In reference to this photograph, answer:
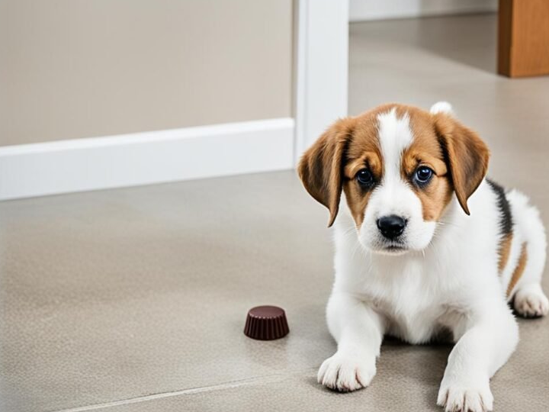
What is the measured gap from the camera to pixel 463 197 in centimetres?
174

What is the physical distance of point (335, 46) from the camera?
128 inches

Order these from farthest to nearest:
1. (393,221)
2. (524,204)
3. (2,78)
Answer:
(2,78) > (524,204) > (393,221)

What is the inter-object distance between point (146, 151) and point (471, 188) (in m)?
1.54

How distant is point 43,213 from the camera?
2.88 m

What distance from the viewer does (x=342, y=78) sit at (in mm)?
3291

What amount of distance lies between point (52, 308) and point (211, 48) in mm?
1202

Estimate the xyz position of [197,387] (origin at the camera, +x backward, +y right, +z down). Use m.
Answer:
(-1.81, -0.14, 0.32)

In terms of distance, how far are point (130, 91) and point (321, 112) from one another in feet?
2.01

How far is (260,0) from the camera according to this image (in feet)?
10.4

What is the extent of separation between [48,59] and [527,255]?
156cm

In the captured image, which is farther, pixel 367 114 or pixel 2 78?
pixel 2 78

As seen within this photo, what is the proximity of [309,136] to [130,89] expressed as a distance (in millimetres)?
593

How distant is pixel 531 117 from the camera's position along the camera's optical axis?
386cm

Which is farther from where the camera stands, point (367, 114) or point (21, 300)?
point (21, 300)

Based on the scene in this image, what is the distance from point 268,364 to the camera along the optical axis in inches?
75.1

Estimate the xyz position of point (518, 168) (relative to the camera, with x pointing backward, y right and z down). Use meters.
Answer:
(-3.24, 0.77, -0.12)

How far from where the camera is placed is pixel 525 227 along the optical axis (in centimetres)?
210

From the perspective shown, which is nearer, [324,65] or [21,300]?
[21,300]

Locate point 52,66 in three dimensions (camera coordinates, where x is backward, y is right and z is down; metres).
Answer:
(-2.99, -0.65, -0.41)

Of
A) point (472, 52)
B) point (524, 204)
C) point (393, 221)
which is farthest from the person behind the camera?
point (472, 52)

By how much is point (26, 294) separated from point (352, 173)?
92 centimetres

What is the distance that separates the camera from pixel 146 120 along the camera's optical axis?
10.3 feet
